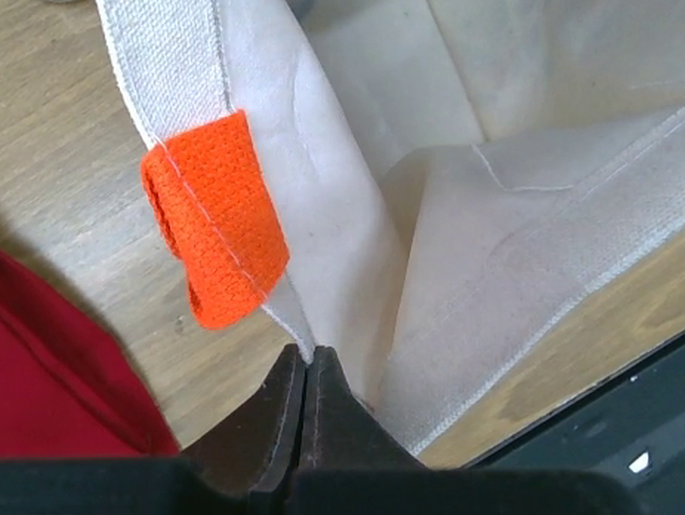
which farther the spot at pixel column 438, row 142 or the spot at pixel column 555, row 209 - The spot at pixel column 438, row 142.
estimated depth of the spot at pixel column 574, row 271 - 5.2 in.
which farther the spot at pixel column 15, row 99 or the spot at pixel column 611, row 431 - The spot at pixel column 611, row 431.
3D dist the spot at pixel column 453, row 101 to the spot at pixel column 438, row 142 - 1.0 in.
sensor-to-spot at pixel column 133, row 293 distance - 12.7 in.
